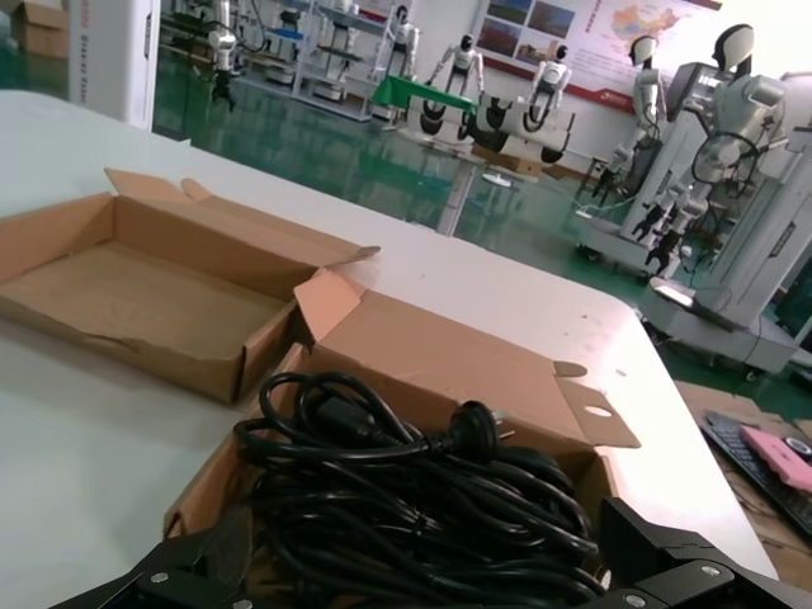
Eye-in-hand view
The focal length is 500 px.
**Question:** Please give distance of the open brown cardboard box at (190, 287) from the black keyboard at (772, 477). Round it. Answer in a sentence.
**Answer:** The open brown cardboard box at (190, 287) and the black keyboard at (772, 477) are 127 cm apart.

